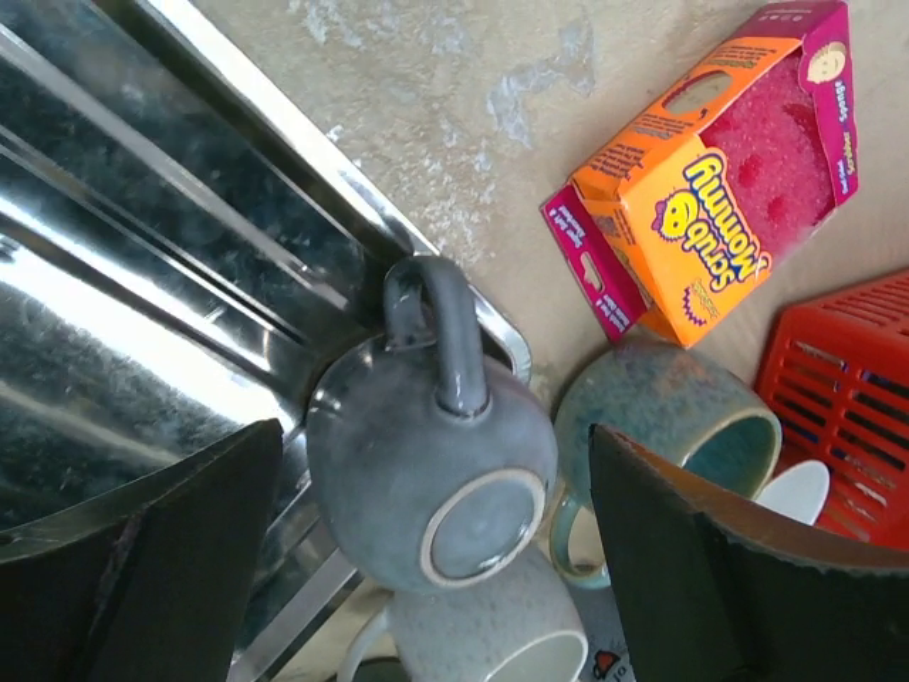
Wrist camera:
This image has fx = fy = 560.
moving the gripper 4cm forward: do the fingertips end up past the handle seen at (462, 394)? Reply YES or NO. Answer: YES.
In this gripper-camera shot, is the mug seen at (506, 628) positioned more than 10cm from the fingertips, measured point to point? Reply YES or NO. Answer: YES.
